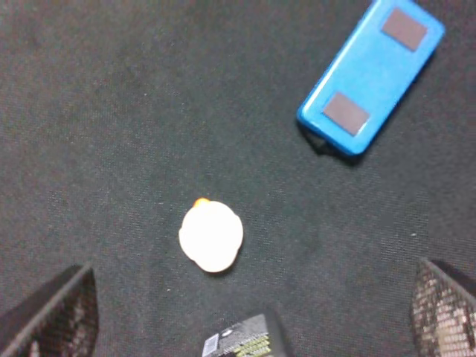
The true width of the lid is 1.8 inches.
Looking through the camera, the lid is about 12.9 inches away.
